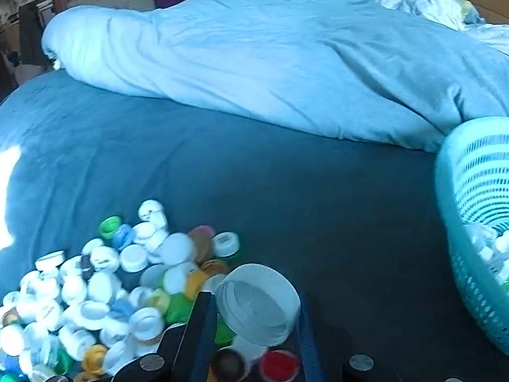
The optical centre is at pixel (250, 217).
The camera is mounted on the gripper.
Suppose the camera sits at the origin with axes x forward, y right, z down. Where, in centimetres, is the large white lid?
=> [11.3, 0.2, 3.2]
